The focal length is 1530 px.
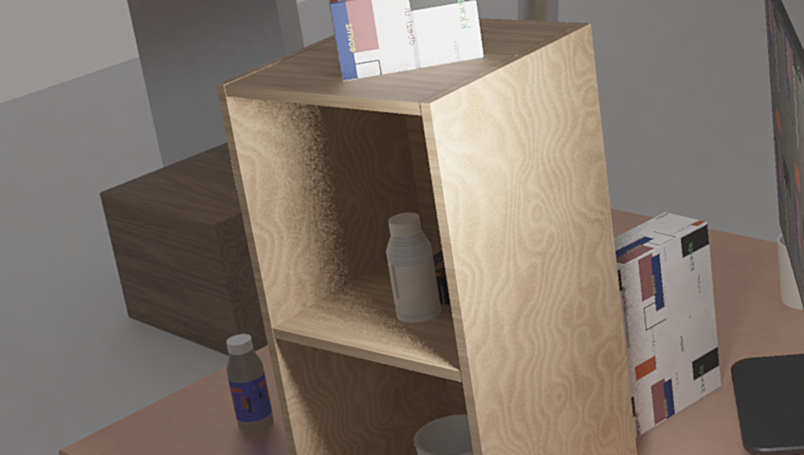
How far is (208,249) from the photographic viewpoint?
3587mm

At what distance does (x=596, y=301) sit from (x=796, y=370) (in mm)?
413

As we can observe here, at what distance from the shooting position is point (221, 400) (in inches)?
77.30

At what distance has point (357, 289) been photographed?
1.563m

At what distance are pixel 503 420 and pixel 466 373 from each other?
0.074 m

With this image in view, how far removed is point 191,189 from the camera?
149.48 inches

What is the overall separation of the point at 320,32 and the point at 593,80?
535.5 centimetres

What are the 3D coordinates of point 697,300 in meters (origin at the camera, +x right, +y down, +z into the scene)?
(0.336, 0.083, 1.741)

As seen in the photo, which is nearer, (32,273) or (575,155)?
(575,155)

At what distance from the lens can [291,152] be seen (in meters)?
1.495

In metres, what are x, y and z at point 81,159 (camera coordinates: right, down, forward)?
(-1.143, -0.241, 5.444)

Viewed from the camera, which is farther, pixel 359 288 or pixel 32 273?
pixel 32 273

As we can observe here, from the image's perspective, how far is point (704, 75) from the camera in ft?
17.275

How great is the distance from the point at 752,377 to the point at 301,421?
22.13 inches

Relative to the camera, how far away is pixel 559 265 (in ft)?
4.707

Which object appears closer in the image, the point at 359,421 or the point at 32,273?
the point at 359,421

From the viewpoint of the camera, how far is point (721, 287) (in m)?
2.055
